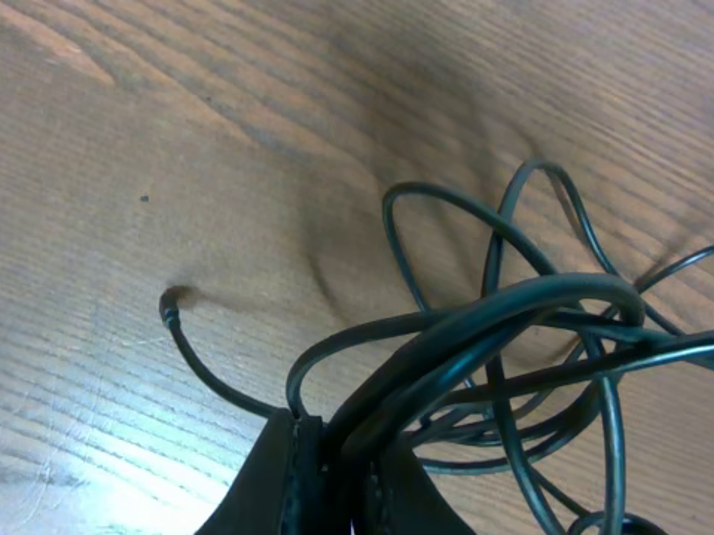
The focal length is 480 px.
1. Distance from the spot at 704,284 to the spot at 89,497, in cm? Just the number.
35.2
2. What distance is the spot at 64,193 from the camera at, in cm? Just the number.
22.5
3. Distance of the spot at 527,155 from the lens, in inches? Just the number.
11.0
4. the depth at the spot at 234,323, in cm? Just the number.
23.6
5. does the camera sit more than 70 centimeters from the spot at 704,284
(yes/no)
No
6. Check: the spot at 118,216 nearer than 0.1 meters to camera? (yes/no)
No
